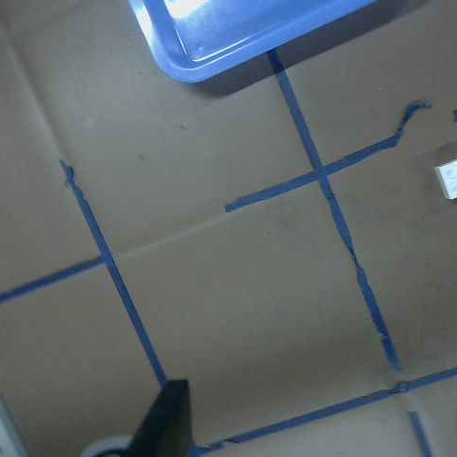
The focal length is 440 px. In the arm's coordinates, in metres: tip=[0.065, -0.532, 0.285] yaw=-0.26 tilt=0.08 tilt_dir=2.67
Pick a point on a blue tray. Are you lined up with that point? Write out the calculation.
Blue tray: at (197, 38)
Where the gripper would land: (323, 258)
Error right in the image ≈ -0.119 m
Error up in the image ≈ 0.218 m
Image right, in the arm's axes = (cos(yaw), sin(yaw)) = (cos(-0.26), sin(-0.26)) = (0.966, -0.257)
Image up, in the arm's axes = (-sin(yaw), cos(yaw)) = (0.257, 0.966)
Move = error right * image right + error up * image up = -0.119 * (0.966, -0.257) + 0.218 * (0.257, 0.966) = (-0.059, 0.241) m
Target = tip + move = (0.065, -0.532) + (-0.059, 0.241) = (0.006, -0.291) m
Length of the move = sqrt((-0.059)^2 + 0.241^2) = 0.248 m
Lined up (within 0.02 m)? 0.248 >= 0.02, so no
